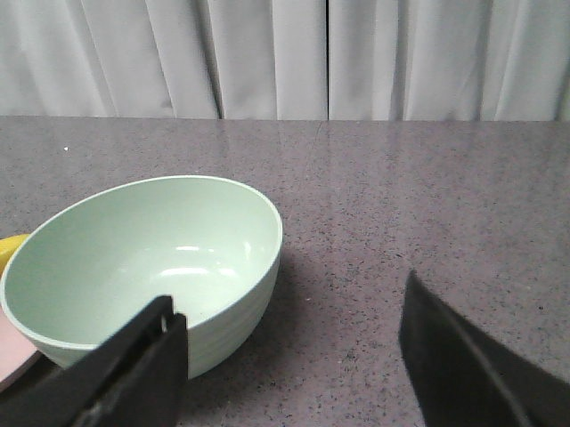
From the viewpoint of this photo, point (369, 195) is 54 cm away.
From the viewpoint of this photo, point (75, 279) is 37 cm away.
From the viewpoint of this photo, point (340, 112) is 75 cm away.
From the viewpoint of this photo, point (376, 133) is 70 cm away.
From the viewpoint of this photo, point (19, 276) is 32 cm away.
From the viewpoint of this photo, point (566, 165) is 57 cm away.
